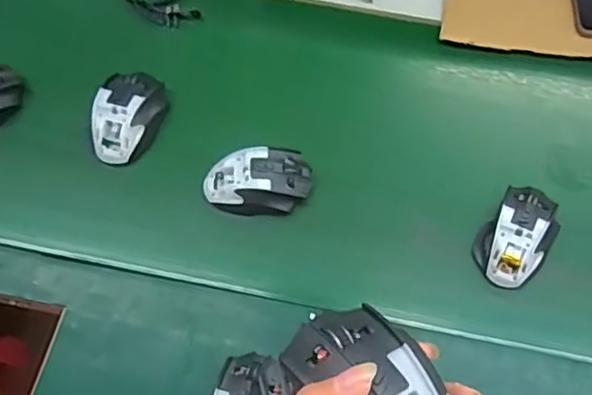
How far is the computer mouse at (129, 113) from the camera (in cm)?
69.6
